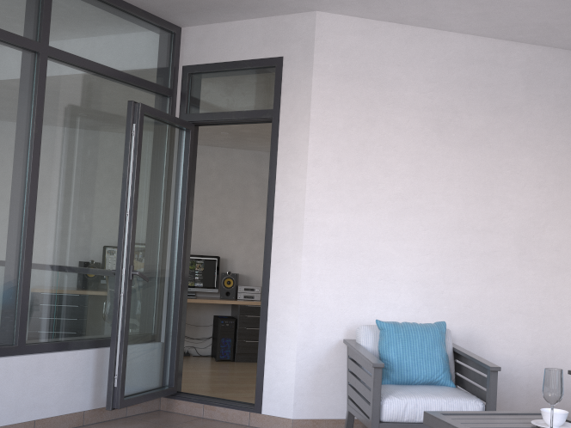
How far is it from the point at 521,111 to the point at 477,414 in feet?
9.16

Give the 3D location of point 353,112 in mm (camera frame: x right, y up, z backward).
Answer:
(480, 713, -5326)

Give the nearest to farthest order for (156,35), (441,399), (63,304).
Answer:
1. (441,399)
2. (63,304)
3. (156,35)

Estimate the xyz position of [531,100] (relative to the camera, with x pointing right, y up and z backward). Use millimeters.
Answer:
(1849, 859, -5656)

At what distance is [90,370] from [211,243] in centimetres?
484

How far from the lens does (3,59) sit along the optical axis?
15.1ft

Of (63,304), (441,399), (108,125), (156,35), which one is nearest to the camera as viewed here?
(441,399)

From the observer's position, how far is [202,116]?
5746mm

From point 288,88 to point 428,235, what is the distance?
4.74ft

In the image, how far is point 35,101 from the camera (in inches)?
188

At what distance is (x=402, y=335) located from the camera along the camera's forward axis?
4.88 m

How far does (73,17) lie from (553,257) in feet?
12.4

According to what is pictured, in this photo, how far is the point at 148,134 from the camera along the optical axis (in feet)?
17.3

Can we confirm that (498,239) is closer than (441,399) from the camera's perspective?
No

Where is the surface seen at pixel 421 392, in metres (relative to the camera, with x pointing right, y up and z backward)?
(0.83, -1.08, -4.57)

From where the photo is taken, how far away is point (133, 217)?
5056 mm

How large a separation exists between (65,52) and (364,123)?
2.02 m

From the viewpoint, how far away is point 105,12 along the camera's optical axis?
17.3 feet

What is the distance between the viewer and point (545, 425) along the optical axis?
3.40m

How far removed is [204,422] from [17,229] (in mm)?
1841

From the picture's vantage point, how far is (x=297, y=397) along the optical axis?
16.9 ft

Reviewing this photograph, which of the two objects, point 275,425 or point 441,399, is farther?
point 275,425

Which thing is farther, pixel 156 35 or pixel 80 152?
pixel 156 35
